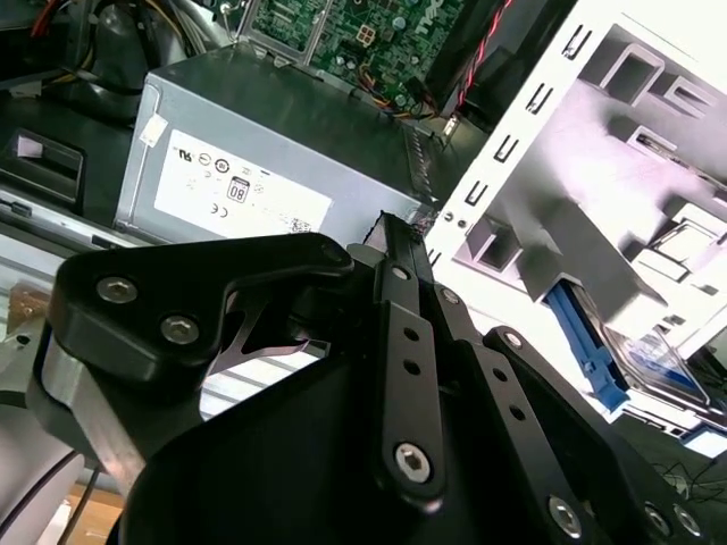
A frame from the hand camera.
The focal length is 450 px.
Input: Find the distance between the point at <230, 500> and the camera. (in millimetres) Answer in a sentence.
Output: From where the picture was taken, the point at <230, 500> is about 55 mm away.
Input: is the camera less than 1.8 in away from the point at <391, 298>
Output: no
